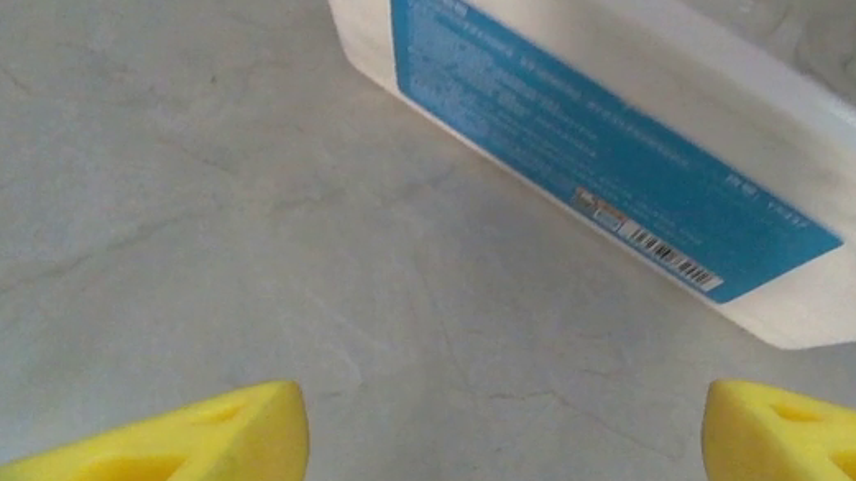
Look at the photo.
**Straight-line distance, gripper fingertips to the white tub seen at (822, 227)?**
Distance is 148 mm.

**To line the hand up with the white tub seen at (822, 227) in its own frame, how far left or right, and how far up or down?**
Shift 100 mm to the right and 31 mm down.

